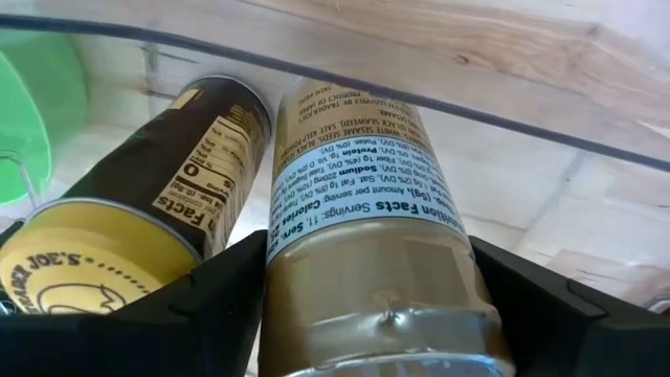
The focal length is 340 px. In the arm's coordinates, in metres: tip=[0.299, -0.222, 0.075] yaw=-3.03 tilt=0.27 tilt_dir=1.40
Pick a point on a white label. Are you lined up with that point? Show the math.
White label: at (361, 209)
Spot straight below the gripper: (368, 132)
Error right in the picture ≈ -0.003 m
Error up in the picture ≈ 0.028 m (measured parallel to the ground, though from here the point appears below the landing spot)
Picture right, in the arm's axes = (cos(yaw), sin(yaw)) = (cos(-3.03), sin(-3.03)) = (-0.994, -0.111)
Picture up, in the arm's axes = (-sin(yaw), cos(yaw)) = (0.111, -0.994)
Move = error right × picture right + error up × picture up = -0.003 × (-0.994, -0.111) + 0.028 × (0.111, -0.994) = (0.006, -0.027) m
Target = tip + move = (0.299, -0.222) + (0.006, -0.027) = (0.305, -0.249) m
Distance to move = √(0.006² + (-0.027)²) = 0.028 m
Lined up (within 0.02 m)? 0.028 ≥ 0.02, so no
